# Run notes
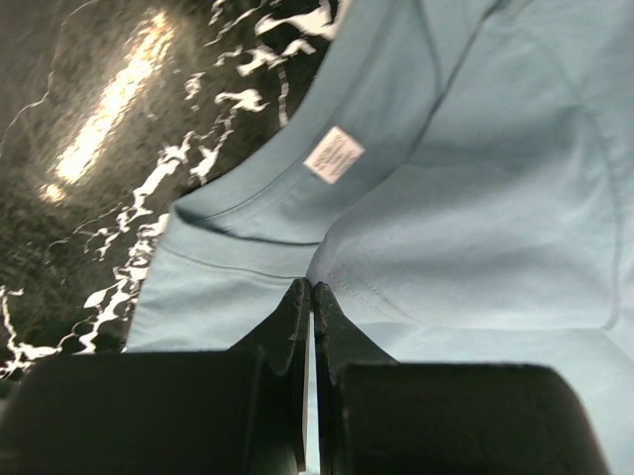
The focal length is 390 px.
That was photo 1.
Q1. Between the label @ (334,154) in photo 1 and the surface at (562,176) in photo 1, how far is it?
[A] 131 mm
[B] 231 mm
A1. [A]

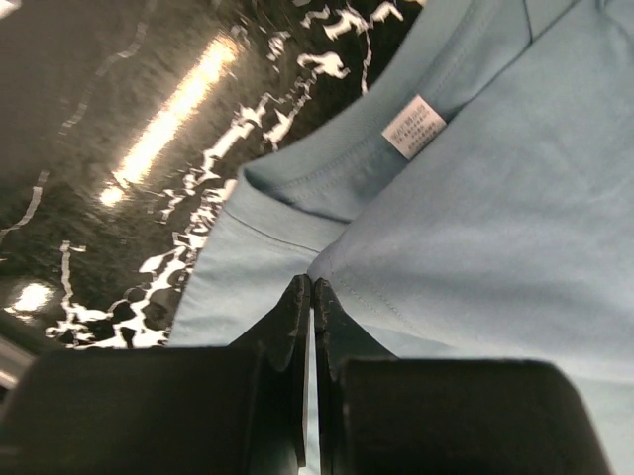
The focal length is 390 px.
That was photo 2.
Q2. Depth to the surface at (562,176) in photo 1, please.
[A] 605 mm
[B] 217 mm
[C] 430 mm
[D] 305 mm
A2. [B]

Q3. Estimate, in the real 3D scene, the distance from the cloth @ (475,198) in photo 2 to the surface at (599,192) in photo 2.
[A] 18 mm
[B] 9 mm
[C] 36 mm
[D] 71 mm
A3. [D]

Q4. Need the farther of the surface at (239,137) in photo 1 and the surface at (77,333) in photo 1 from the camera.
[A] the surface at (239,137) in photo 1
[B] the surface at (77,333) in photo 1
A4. [B]

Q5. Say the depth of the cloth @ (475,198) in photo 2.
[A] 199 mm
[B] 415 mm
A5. [A]

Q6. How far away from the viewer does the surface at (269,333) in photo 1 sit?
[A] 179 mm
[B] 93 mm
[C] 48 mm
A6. [B]

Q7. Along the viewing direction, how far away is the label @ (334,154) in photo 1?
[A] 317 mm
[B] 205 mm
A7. [B]

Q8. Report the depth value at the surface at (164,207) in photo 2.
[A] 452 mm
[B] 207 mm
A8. [B]

